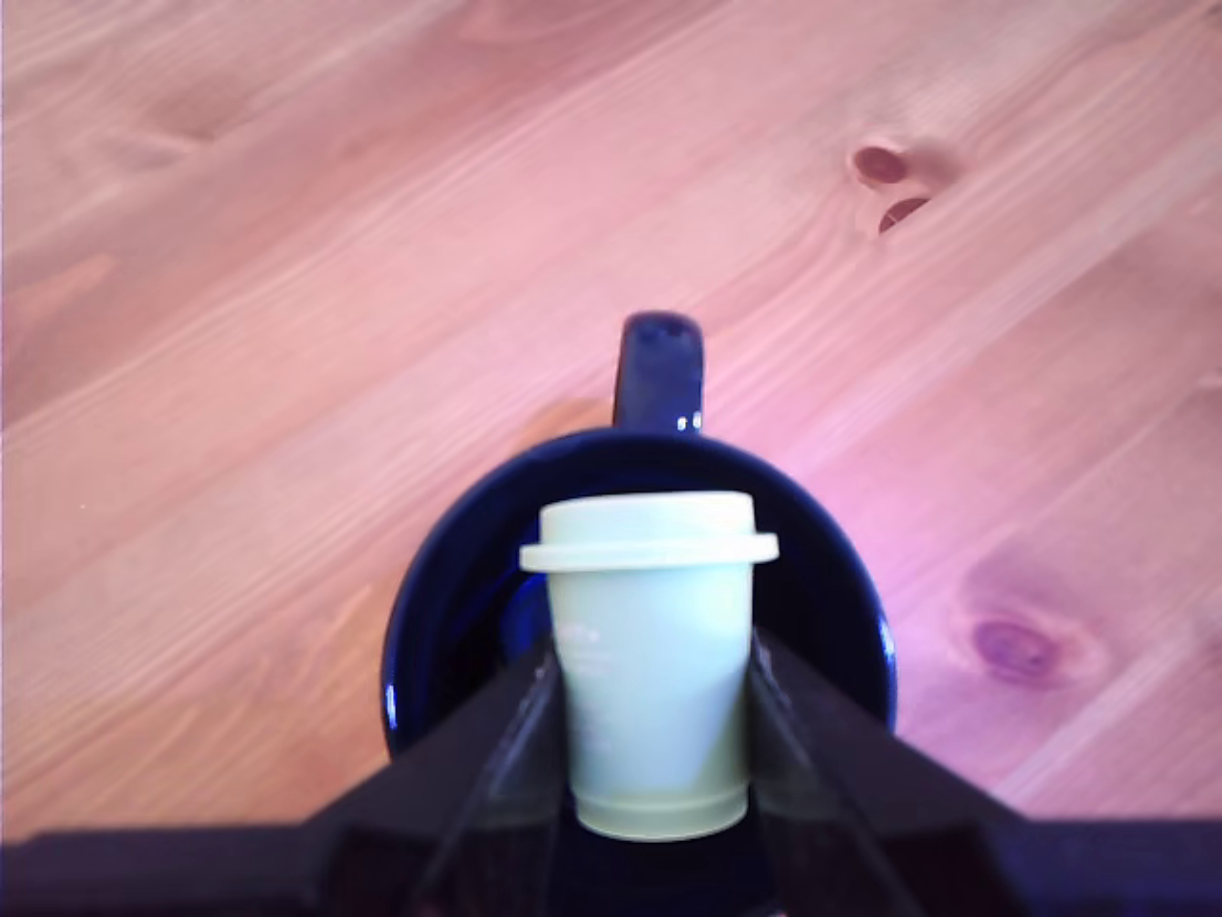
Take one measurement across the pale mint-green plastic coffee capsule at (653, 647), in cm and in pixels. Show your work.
Actual span ≈ 4.3 cm
Opposite edges: (645, 493), (665, 840)
Apparent span = sqrt((665 - 645)^2 + (840 - 493)^2) = 348 px
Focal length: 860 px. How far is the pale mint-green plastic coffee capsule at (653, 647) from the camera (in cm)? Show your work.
Depth = focal length * actual span / apparent span = 860 * 4.3 / 348 = 10.6 cm
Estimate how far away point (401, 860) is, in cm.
6.3
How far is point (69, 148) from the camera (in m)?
0.258
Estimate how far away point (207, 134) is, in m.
0.262
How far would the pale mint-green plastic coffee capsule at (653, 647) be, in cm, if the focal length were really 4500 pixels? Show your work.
Depth = focal length * actual span / apparent span = 4500 * 4.3 / 348 = 55.6 cm
